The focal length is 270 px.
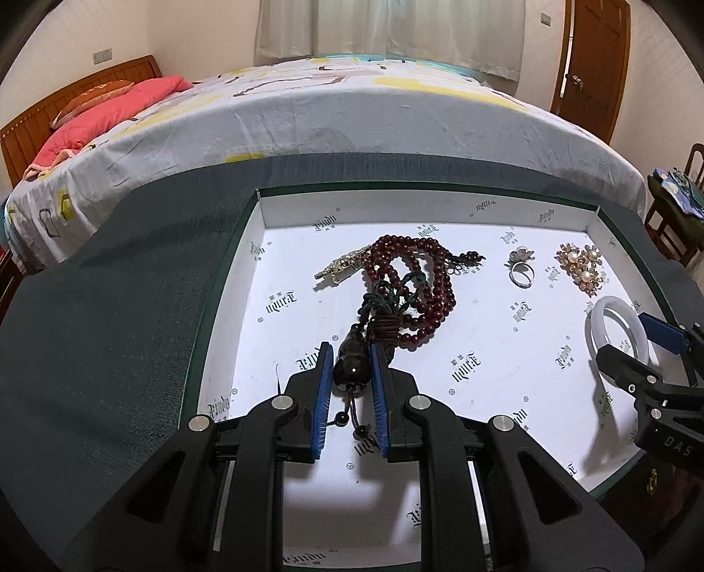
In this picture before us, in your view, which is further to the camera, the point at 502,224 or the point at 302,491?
the point at 502,224

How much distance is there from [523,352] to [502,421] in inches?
3.49

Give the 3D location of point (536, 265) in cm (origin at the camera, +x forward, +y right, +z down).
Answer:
(17.5, 14.2, -1.5)

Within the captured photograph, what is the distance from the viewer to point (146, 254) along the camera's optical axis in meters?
0.194

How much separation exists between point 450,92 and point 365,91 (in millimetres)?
133

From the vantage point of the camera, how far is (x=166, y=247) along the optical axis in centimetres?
19.9

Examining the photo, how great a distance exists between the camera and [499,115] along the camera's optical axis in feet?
0.966

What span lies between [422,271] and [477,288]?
0.124 ft

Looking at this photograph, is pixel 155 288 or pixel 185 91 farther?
pixel 185 91

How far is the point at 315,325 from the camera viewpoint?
0.144 m

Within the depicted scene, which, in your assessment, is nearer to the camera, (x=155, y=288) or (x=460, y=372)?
(x=460, y=372)

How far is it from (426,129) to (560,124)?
266 millimetres

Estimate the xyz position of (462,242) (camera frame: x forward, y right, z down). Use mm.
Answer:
(188, 82, -31)

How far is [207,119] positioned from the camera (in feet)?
1.039

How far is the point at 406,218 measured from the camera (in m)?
0.199

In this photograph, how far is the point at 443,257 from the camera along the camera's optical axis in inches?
6.60

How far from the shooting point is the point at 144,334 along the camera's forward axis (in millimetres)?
138
